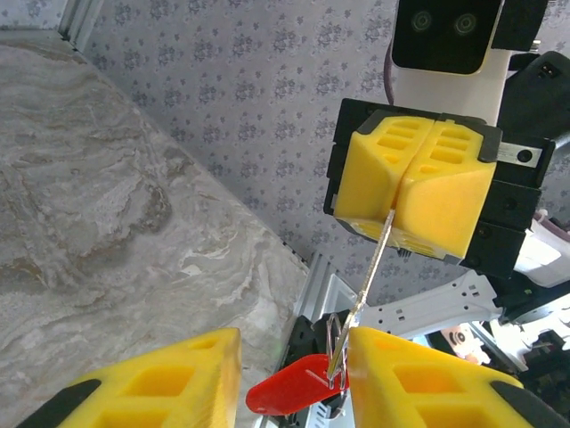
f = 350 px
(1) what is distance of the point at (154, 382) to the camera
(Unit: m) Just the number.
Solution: 0.071
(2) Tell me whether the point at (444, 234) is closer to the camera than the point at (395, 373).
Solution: no
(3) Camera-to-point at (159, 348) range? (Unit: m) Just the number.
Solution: 0.472
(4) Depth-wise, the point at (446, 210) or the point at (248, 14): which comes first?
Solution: point at (446, 210)
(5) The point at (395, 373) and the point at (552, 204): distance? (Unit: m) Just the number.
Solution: 0.784
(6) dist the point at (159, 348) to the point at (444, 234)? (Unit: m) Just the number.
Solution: 0.459
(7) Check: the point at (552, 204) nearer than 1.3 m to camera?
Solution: yes
